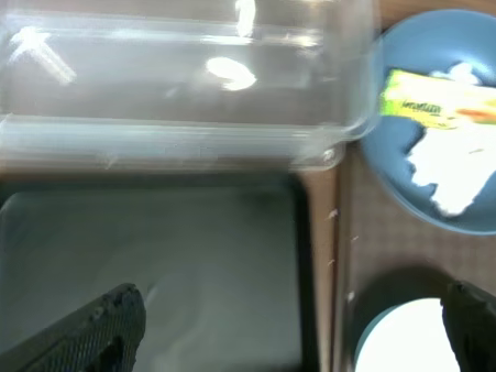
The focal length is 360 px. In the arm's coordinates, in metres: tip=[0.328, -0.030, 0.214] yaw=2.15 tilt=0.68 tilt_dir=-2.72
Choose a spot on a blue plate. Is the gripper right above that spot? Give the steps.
Blue plate: at (443, 37)
Going straight down, the gripper lands at: (258, 267)
Gap right in the image ~ 0.171 m
Gap up in the image ~ 0.213 m
Image right, in the arm's axes = (cos(yaw), sin(yaw)) = (cos(2.15), sin(2.15)) = (-0.547, 0.837)
Image up, in the arm's axes = (-sin(yaw), cos(yaw)) = (-0.837, -0.547)
Move = gap right * image right + gap up * image up = 0.171 * (-0.547, 0.837) + 0.213 * (-0.837, -0.547) = (-0.272, 0.027) m
Target = tip + move = (0.328, -0.030) + (-0.272, 0.027) = (0.056, -0.003) m
Length of the move = sqrt((-0.272)**2 + 0.027**2) = 0.273 m
Lined up (within 0.02 m)? 0.273 >= 0.02, so no
